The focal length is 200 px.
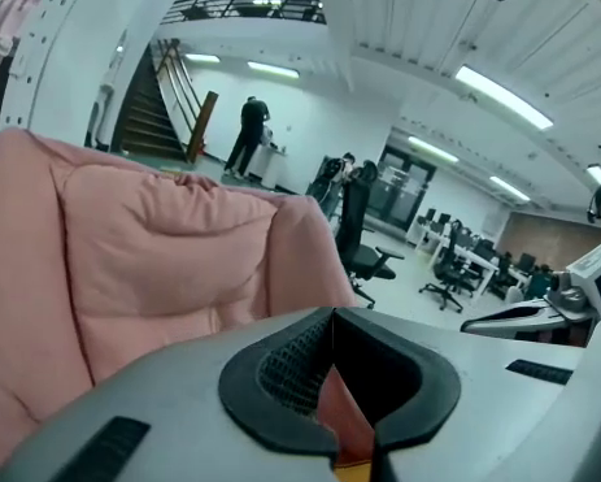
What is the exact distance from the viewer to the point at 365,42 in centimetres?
174.6

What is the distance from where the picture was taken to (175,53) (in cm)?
287.1

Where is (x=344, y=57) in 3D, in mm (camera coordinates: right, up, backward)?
(560, 2594, -2045)

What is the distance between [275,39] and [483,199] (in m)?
5.474

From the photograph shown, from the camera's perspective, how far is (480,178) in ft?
10.553

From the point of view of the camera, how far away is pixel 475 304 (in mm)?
2667

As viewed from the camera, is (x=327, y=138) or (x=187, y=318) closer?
(x=187, y=318)

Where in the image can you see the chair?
(142,259)

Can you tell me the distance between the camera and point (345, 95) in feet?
10.134

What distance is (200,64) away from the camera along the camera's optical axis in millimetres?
3621

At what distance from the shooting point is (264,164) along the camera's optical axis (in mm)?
3705

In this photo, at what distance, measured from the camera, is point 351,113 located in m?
3.169

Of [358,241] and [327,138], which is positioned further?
[327,138]

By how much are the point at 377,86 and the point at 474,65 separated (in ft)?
6.001

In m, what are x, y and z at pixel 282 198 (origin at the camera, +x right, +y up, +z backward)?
(-0.045, 0.103, -0.471)

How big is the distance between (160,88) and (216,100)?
143.1 cm

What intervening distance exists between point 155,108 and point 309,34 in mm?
2974

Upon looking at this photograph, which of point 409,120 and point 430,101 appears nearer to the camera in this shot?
point 430,101
